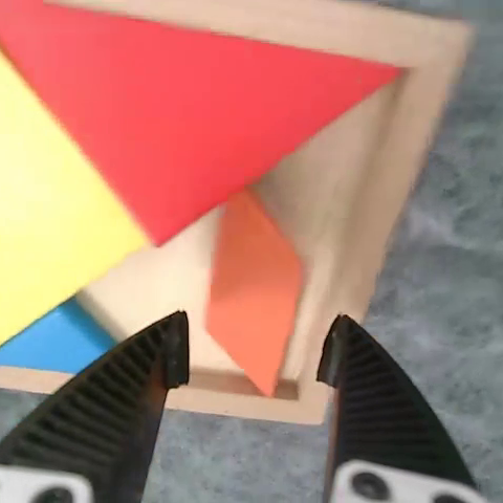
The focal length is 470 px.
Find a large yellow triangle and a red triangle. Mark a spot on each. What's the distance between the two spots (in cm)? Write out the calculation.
Large yellow triangle: pixel (50, 227), depth ≈ 12.5 cm
Red triangle: pixel (181, 114), depth ≈ 11.0 cm
Gap in the image plane ≈ 4.4 cm
Depth gap = 12.5 − 11.0 = 1.5 cm
Total distance = √(gap in the image plane² + depth gap²) = √(4.4² + 1.5²) = 4.6 cm
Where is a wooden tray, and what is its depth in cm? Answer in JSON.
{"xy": [334, 194], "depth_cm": 12.7}
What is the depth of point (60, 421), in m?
0.09
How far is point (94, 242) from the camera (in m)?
0.13
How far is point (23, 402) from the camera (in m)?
0.17
